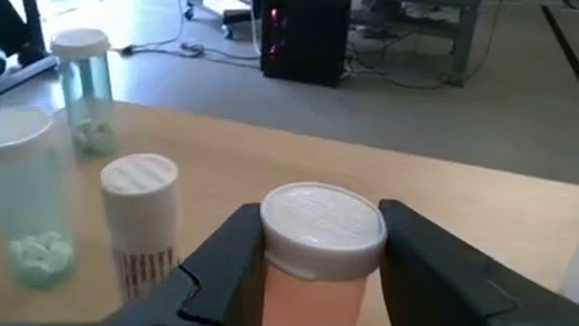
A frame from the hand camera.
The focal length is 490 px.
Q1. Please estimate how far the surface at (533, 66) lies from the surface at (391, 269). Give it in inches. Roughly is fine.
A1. 140 in.

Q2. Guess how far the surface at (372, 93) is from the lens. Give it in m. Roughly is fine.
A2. 2.69 m.

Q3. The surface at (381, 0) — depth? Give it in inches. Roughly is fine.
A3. 112 in.

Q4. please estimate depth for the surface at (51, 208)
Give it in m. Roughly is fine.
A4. 0.17 m.

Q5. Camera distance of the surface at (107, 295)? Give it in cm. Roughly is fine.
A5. 18 cm.

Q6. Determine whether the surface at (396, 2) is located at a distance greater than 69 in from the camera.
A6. Yes.

